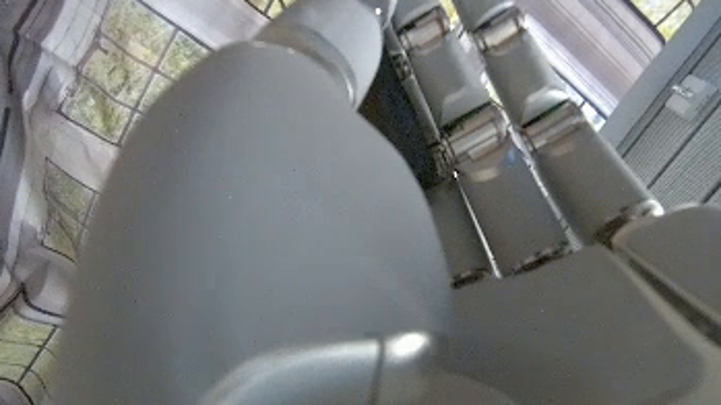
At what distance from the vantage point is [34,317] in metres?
0.739

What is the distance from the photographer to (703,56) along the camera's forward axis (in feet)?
4.339

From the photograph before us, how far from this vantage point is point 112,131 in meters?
0.577

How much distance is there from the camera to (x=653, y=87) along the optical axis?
1468 millimetres

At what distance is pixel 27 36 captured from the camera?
53.8 cm

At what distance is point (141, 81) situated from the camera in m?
0.549

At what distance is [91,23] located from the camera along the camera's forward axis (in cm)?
52.8

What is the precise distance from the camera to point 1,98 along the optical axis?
58.5 cm

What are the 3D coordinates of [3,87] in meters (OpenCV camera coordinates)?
(-0.418, -0.126, 0.580)

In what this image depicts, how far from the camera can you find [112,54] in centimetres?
53.8
